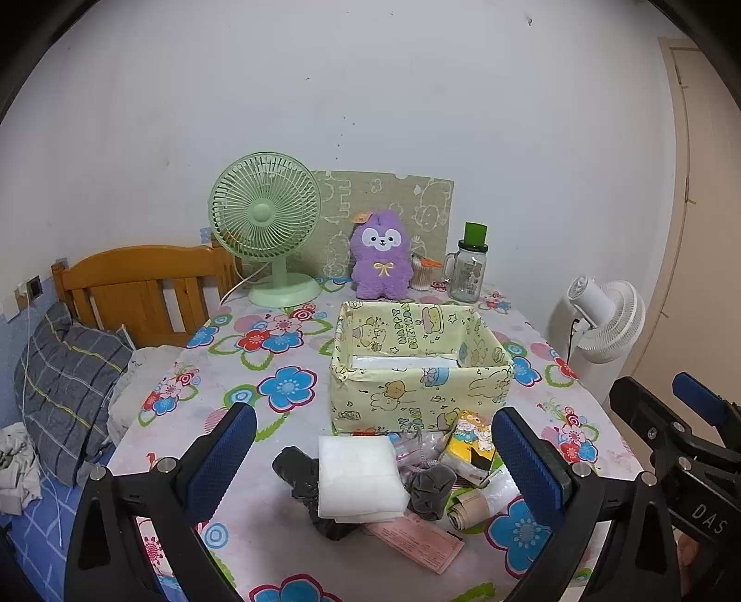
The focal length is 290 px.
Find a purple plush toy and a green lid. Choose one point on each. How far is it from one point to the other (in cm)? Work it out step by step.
Purple plush toy: at (379, 243), depth ≈ 62.9 cm
Green lid: at (474, 235), depth ≈ 59.3 cm
Offset in the image plane ≈ 21.6 cm
Depth offset = 62.9 - 59.3 = 3.6 cm
Distance = √(offset in the image plane² + depth offset²) = √(21.6² + 3.6²) = 21.9 cm
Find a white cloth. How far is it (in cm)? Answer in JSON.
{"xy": [361, 487], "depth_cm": 20.4}
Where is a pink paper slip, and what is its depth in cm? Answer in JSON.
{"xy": [433, 548], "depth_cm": 18.8}
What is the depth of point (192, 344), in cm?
44.8
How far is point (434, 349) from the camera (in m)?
0.428
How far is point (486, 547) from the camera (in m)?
0.189
